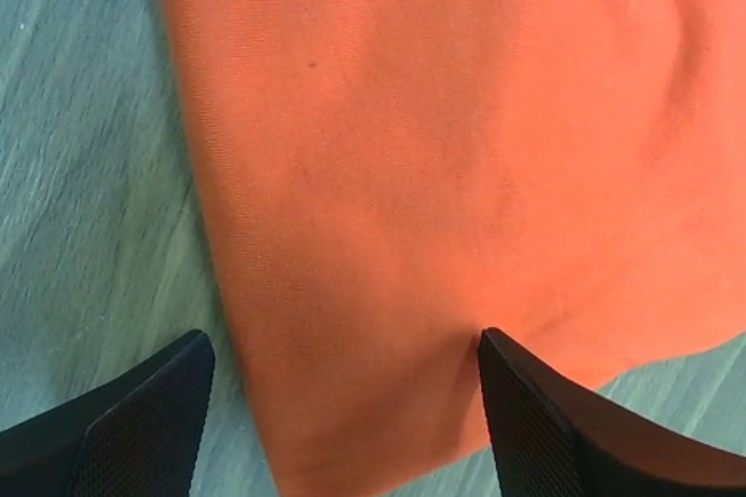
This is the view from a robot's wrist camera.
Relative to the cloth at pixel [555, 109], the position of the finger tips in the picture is lower.
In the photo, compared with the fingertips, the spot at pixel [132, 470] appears lower.
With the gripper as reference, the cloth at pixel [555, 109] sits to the right.
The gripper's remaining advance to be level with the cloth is 6 centimeters.
